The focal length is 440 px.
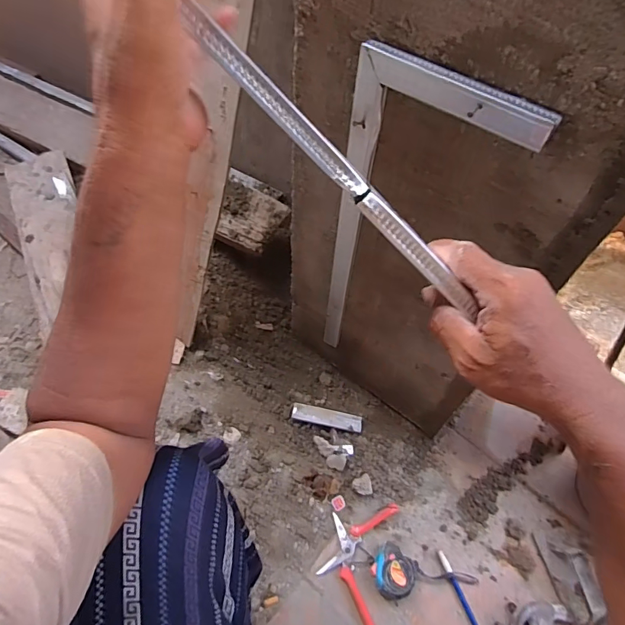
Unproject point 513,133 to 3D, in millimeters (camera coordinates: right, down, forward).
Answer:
(169, -151, 370)

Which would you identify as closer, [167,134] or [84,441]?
[167,134]

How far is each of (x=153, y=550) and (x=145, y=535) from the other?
0.045ft

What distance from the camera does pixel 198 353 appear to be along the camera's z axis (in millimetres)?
867

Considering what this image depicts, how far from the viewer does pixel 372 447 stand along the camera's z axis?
84.6cm

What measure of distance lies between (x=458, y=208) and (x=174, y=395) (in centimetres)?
59.1

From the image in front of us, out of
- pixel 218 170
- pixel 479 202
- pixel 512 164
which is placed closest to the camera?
pixel 512 164

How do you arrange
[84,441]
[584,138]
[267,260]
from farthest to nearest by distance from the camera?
[267,260] > [584,138] > [84,441]

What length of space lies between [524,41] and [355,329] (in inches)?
20.04

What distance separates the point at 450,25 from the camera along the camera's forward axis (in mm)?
356

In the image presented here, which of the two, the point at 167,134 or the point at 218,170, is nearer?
the point at 167,134

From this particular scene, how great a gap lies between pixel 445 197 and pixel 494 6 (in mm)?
177

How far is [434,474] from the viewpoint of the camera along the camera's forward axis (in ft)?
2.767

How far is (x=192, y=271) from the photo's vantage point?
763 millimetres

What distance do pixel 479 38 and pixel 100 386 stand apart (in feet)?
1.309

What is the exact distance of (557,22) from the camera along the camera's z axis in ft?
1.028

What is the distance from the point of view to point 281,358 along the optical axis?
91.9 centimetres

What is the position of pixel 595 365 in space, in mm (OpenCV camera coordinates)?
(181, 34, 281)

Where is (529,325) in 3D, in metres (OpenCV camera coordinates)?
(0.136, 0.008, 0.276)

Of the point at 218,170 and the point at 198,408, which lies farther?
the point at 198,408

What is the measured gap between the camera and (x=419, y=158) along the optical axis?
0.462 m

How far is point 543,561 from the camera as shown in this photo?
0.776m

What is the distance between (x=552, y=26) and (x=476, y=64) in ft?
0.200
